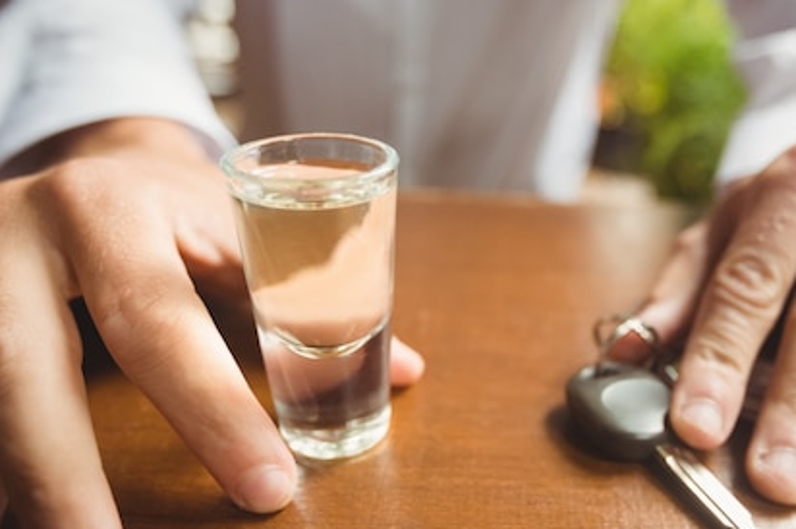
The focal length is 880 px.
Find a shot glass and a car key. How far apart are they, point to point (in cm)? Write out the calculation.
Shot glass: pixel (321, 280), depth ≈ 19.0 cm
Car key: pixel (648, 437), depth ≈ 20.5 cm
Gap in the image plane ≈ 8.1 cm
Depth gap = 20.5 - 19.0 = 1.5 cm
Straight-line distance = √(gap in the image plane² + depth gap²) = √(8.1² + 1.5²) = 8.2 cm
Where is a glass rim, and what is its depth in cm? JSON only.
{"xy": [310, 182], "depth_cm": 18.0}
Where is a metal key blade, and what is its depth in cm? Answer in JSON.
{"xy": [733, 518], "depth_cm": 18.9}
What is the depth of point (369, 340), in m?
0.20
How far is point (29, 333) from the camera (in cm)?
18.8
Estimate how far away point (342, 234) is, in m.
0.19
